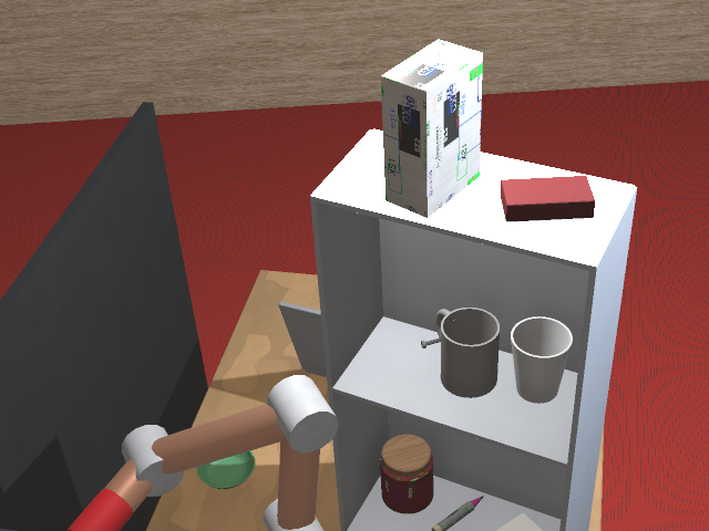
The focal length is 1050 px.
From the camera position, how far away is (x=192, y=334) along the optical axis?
225.2 cm

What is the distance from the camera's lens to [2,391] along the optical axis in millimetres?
1488

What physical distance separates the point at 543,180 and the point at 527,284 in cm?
21.6

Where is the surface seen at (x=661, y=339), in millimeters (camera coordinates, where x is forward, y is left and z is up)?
(2860, -840, -201)

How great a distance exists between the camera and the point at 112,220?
5.908 feet

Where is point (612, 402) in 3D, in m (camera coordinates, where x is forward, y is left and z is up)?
(2.685, -0.661, -0.351)

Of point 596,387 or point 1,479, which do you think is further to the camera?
point 1,479

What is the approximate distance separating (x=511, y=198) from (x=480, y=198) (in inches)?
2.05

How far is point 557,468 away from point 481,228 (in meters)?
0.53

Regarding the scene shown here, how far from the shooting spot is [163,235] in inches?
80.23

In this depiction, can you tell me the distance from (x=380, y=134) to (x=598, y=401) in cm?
43.7

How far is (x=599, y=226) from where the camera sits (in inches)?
44.65

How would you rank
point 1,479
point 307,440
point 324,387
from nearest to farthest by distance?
point 307,440
point 1,479
point 324,387

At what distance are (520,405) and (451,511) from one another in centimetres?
32.9

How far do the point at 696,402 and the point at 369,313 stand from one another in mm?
1513

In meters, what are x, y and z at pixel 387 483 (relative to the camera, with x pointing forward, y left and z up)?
(1.581, -0.049, -0.330)

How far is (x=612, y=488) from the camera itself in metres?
2.47

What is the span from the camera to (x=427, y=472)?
1565mm

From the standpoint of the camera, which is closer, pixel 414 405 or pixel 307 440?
pixel 307 440

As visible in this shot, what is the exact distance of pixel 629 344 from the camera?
9.348 ft

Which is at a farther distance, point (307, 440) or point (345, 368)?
point (345, 368)

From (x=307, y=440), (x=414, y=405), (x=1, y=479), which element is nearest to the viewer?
(x=307, y=440)

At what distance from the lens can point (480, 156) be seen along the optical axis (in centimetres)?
125.5
